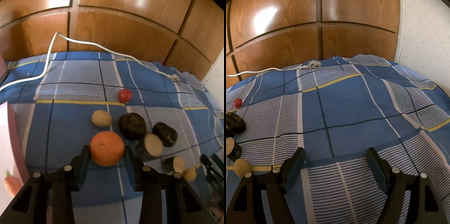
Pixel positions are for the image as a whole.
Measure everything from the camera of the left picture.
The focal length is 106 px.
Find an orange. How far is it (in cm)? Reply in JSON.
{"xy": [106, 148], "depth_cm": 10.0}
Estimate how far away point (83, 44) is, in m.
0.269
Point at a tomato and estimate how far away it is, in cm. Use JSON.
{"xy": [124, 95], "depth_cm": 18.8}
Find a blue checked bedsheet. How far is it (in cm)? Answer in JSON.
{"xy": [66, 130], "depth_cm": 14.6}
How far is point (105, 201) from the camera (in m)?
0.105
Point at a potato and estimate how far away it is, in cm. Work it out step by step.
Position in the image: (101, 118)
Opposite edges: (91, 118), (111, 118)
Size in pixels = 111 - 91 = 20 px
Real size ≈ 2.9 cm
Distance from the camera = focal length × real size / size in pixels = 106 × 2.9 / 20 = 15.4 cm
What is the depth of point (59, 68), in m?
0.219
